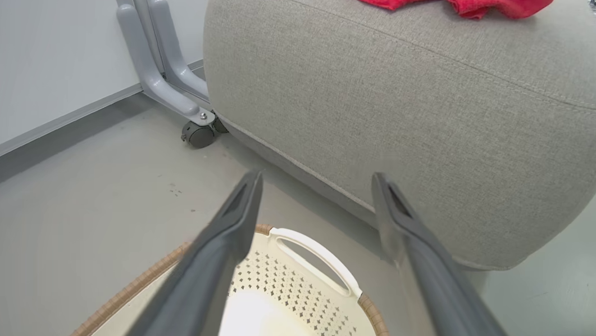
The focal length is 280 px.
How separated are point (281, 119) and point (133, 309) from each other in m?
0.28

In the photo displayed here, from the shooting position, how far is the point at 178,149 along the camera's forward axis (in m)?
0.59

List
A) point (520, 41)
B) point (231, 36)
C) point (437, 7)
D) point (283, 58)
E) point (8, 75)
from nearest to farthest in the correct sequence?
point (520, 41), point (437, 7), point (283, 58), point (231, 36), point (8, 75)

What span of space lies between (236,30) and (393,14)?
20.6cm

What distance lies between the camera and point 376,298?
413 mm

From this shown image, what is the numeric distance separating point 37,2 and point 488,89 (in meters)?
0.63

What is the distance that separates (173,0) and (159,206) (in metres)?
0.44

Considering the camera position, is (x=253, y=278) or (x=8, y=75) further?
(x=8, y=75)

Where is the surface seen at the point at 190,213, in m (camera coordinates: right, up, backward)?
(-0.188, -0.079, -0.489)

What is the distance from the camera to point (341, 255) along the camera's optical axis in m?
0.46

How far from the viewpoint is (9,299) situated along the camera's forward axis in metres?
0.37

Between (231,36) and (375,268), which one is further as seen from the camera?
(375,268)

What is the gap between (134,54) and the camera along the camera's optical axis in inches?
22.39

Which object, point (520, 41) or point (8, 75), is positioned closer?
point (520, 41)

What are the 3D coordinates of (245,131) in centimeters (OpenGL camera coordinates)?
(-8.9, 6.1, -47.1)

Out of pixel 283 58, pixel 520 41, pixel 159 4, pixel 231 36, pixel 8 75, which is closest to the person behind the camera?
pixel 520 41

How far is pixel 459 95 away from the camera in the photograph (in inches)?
9.93

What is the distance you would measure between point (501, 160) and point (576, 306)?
1.296 feet

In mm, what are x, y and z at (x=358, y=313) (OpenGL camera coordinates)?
(60, -145, -271)

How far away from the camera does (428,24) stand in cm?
27.2

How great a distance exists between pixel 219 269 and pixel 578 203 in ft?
1.13

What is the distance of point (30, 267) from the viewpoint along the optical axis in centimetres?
40.4

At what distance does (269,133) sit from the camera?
16.90 inches
